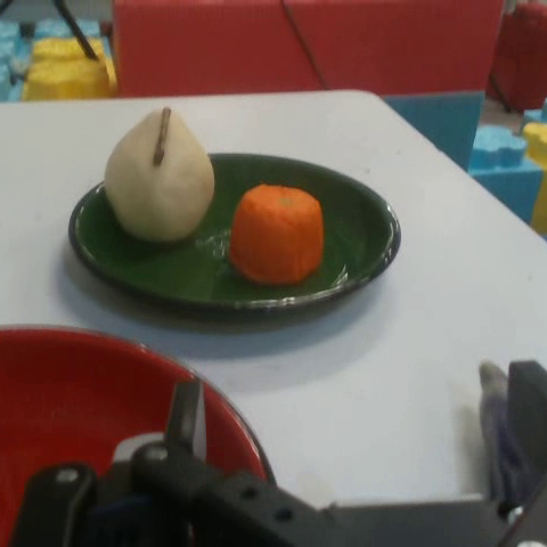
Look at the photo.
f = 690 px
Does the cream pear sit sideways between the orange fruit near (277, 235) and the image's right edge?
no
Suppose the robot wants the green plate near (361, 245) to leave its view as fast as possible. Should it rotate the camera left or right?
left
If I drag the orange fruit near (277, 235) straight away from the cream pear, which way does it move in the image, right or left?
right
